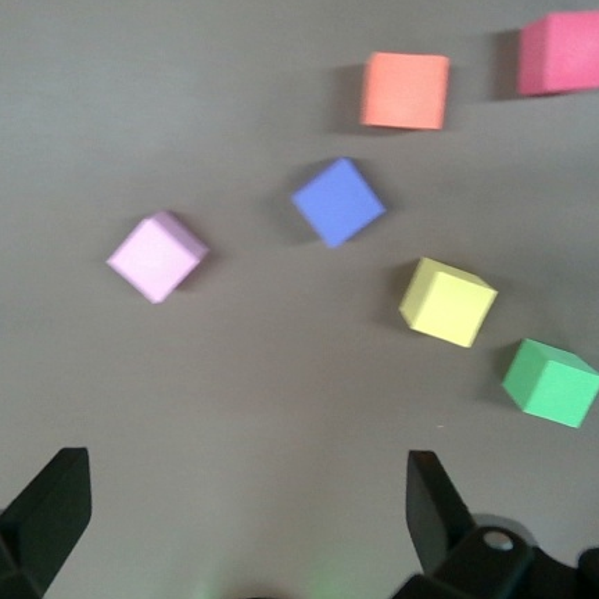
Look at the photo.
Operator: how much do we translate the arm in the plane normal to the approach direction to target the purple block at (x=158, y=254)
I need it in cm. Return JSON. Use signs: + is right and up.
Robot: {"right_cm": -10.8, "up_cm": 5.4}
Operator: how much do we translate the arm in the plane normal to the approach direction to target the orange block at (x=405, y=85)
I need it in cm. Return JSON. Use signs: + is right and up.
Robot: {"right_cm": 11.8, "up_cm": 20.3}
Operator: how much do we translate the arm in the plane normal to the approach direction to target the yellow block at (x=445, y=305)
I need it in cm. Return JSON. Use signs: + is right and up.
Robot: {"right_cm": 16.8, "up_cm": 0.4}
